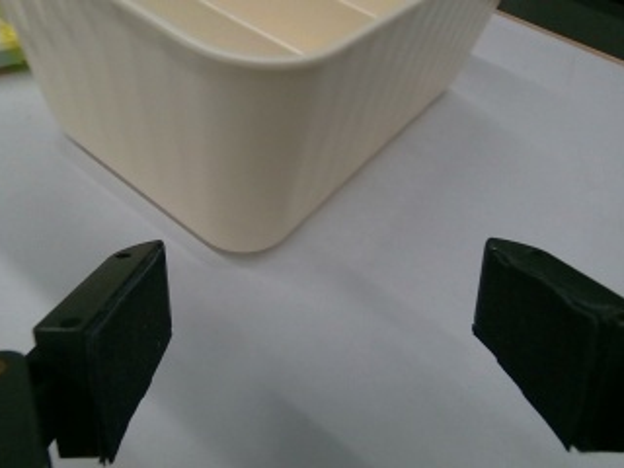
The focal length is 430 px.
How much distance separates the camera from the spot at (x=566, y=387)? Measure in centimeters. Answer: Somewhere near 7.4cm.
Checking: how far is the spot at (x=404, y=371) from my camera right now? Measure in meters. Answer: It's about 0.158m away.
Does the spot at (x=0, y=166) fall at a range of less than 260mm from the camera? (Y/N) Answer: Y
